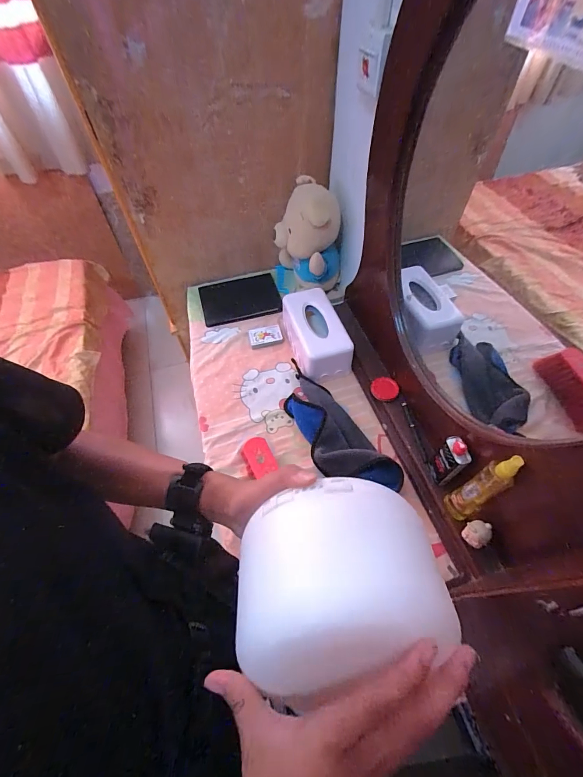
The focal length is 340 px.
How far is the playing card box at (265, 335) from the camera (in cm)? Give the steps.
Edges: (248, 340), (282, 333)
Real size ≈ 9.8 cm
Apparent size = √((282 - 248)² + (340 - 333)²) = 35 px
Distance from the camera = focal length · real size / apparent size = 340 · 9.8 / 35 = 95.2 cm
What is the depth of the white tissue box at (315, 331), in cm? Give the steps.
Edges: (305, 289), (331, 377)
Real size ≈ 24.8 cm
Apparent size = √((331 - 305)² + (377 - 289)²) = 92 px
Distance from the camera = focal length · real size / apparent size = 340 · 24.8 / 92 = 91.7 cm
